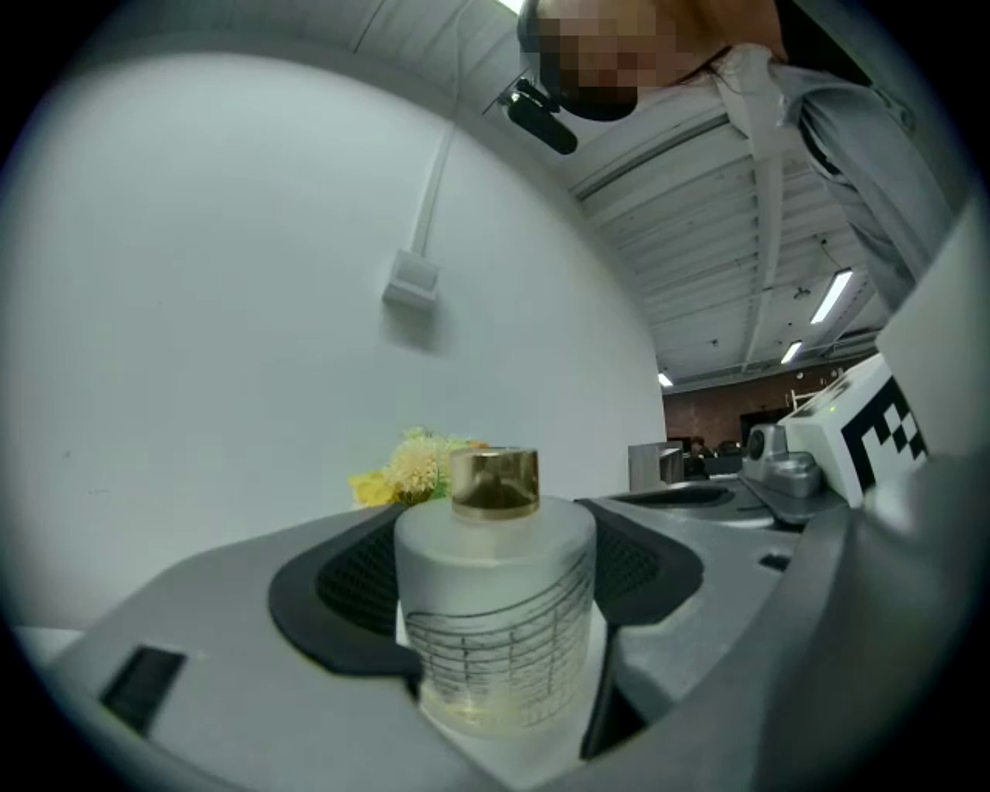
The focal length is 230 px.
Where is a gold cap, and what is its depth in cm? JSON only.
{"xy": [492, 483], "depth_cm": 8.6}
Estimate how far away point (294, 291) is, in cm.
26.3
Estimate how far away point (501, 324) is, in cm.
51.1
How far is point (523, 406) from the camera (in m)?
0.521
